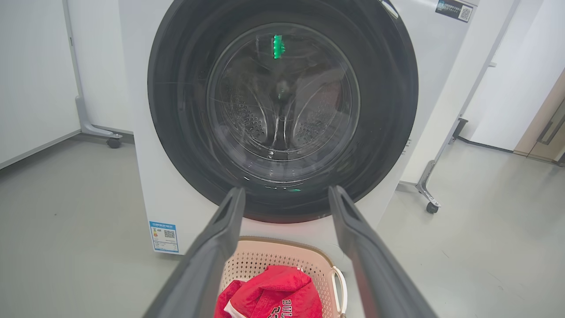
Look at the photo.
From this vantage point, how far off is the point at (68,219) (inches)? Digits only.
21.4
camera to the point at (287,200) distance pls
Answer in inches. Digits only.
17.3
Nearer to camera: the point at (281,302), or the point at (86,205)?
point at (281,302)
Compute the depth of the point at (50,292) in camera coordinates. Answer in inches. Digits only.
15.7
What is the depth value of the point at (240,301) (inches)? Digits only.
14.6
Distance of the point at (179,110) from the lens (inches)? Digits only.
14.1
